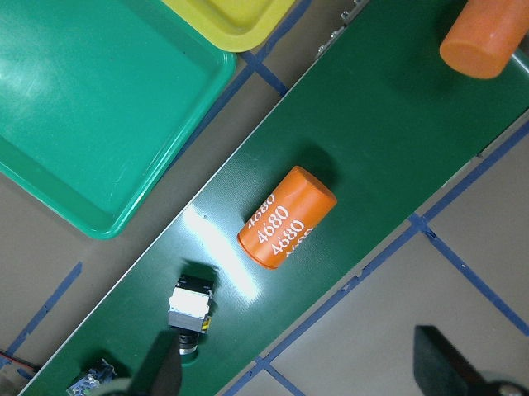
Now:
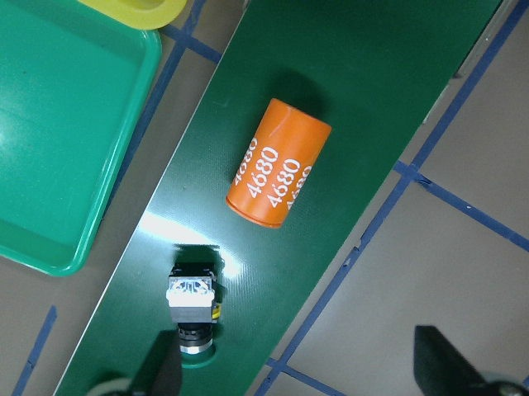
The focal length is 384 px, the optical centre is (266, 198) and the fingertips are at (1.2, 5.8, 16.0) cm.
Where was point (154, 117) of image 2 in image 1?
[212, 123]
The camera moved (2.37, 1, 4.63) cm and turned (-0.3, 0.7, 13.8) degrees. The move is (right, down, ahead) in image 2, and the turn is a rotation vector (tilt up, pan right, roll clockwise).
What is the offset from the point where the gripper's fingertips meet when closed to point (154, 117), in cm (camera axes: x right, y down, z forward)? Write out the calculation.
In image 1: (212, 123)
Lens distortion: small
Without the rotation = (212, 123) rotated by (0.3, -0.7, -13.8) degrees = (191, 136)
Disparity in x = 191 - 154 = 37 px
Pixels from centre = 191 - 266 = -75 px
Depth = (focal length * move right - pixels from centre * move ahead) / disparity = (384 * 2.37 - (-75) * 4.63) / 37 = (910.08 - (-347.25)) / 37 = 1257.33 / 37 = 34.0 cm
Right of the camera = (x - centre x) * depth / focal length = (154 - 266) * 34.0 / 384 = -9.9 cm
Down from the camera = (y - centre y) * depth / focal length = (117 - 198) * 34.0 / 384 = -7.2 cm
From the fingertips = (right, down, depth) - fingertips = (-9.9, -7.2, 34.0) - (1.2, 5.8, 16.0) = (-11.1, -13.0, 18.0) cm
Would closing now pinch that exact spot? no
